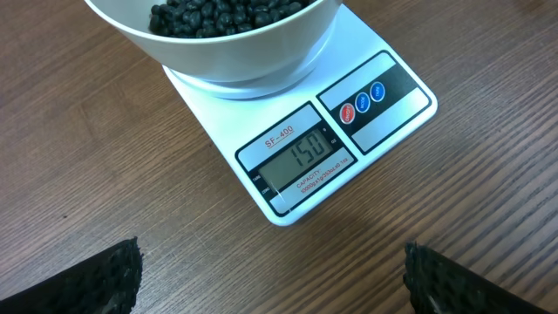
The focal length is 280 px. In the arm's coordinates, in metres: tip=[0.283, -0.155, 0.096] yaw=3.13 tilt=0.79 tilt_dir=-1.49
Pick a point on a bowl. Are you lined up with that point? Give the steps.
Bowl: at (241, 57)
Spot straight below the gripper: (293, 256)
Offset right in the image ≈ -0.022 m
Offset up in the image ≈ 0.097 m
Image right, in the arm's axes = (cos(yaw), sin(yaw)) = (cos(3.13), sin(3.13)) = (-1.000, 0.012)
Image up, in the arm's axes = (-sin(yaw), cos(yaw)) = (-0.012, -1.000)
Move = offset right × image right + offset up × image up = -0.022 × (-1.000, 0.012) + 0.097 × (-0.012, -1.000) = (0.021, -0.097) m
Target = tip + move = (0.283, -0.155) + (0.021, -0.097) = (0.304, -0.252) m
Length of the move = √(0.021² + (-0.097)²) = 0.099 m
Lined up (within 0.02 m)? 0.099 ≥ 0.02, so no
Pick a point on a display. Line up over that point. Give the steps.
Display: at (310, 148)
Spot straight below the gripper: (293, 256)
Offset right in the image ≈ 0.013 m
Offset up in the image ≈ 0.072 m
Image right, in the arm's axes = (cos(yaw), sin(yaw)) = (cos(3.13), sin(3.13)) = (-1.000, 0.012)
Image up, in the arm's axes = (-sin(yaw), cos(yaw)) = (-0.012, -1.000)
Move = offset right × image right + offset up × image up = 0.013 × (-1.000, 0.012) + 0.072 × (-0.012, -1.000) = (-0.014, -0.072) m
Target = tip + move = (0.283, -0.155) + (-0.014, -0.072) = (0.269, -0.227) m
Length of the move = √((-0.014)² + (-0.072)²) = 0.073 m
Lined up before moving (within 0.02 m)? 0.073 ≥ 0.02, so no
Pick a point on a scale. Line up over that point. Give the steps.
Scale: at (301, 125)
Spot straight below the gripper: (293, 256)
Offset right in the image ≈ 0.007 m
Offset up in the image ≈ 0.089 m
Image right, in the arm's axes = (cos(yaw), sin(yaw)) = (cos(3.13), sin(3.13)) = (-1.000, 0.012)
Image up, in the arm's axes = (-sin(yaw), cos(yaw)) = (-0.012, -1.000)
Move = offset right × image right + offset up × image up = 0.007 × (-1.000, 0.012) + 0.089 × (-0.012, -1.000) = (-0.008, -0.089) m
Target = tip + move = (0.283, -0.155) + (-0.008, -0.089) = (0.275, -0.244) m
Length of the move = √((-0.008)² + (-0.089)²) = 0.089 m
Lined up before moving (within 0.02 m)? 0.089 ≥ 0.02, so no
